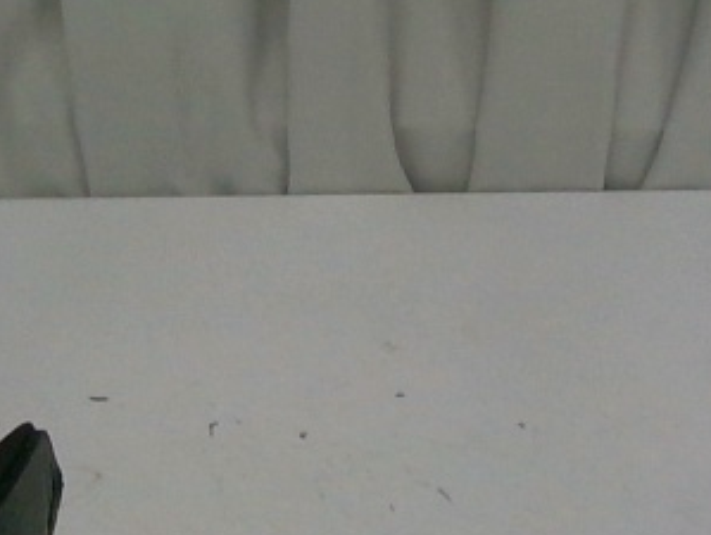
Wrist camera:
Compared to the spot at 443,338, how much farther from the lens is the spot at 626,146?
0.089 meters

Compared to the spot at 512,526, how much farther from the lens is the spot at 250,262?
0.183 meters

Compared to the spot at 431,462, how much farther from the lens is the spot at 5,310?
0.105 meters

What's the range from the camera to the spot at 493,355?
0.528 meters

